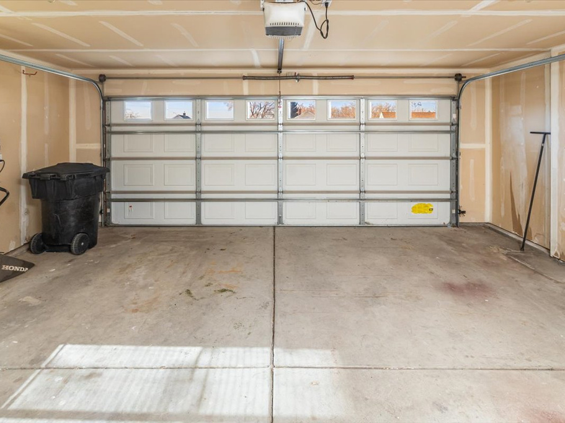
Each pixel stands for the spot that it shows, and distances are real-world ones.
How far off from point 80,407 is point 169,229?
422 cm

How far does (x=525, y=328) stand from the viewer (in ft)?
8.97

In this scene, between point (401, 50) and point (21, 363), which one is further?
point (401, 50)

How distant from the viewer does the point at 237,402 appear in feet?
6.29

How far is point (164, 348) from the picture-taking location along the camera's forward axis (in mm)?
2410

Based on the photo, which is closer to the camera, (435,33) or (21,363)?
(21,363)

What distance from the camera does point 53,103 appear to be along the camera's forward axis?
5337mm

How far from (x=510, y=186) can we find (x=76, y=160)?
7.01 meters

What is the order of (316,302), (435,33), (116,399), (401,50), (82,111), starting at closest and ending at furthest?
1. (116,399)
2. (316,302)
3. (435,33)
4. (401,50)
5. (82,111)

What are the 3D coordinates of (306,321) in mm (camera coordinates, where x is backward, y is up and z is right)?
(-2829, -874, 191)

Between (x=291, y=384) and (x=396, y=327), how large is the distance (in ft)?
3.51

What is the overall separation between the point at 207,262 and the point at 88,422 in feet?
8.40

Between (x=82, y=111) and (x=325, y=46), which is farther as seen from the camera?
(x=82, y=111)

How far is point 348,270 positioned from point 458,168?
3.30 m

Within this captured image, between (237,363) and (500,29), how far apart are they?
13.8 ft

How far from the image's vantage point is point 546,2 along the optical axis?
3.07 m

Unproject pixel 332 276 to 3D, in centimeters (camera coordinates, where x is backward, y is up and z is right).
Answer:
(-383, -70, 54)

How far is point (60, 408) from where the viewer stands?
1.85 meters

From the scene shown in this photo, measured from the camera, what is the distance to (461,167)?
20.0ft

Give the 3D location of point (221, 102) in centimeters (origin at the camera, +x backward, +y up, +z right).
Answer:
(-598, 183, -103)

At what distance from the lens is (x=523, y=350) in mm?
2430

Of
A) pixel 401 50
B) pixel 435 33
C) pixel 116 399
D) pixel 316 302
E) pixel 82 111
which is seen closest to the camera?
pixel 116 399

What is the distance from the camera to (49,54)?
15.6ft
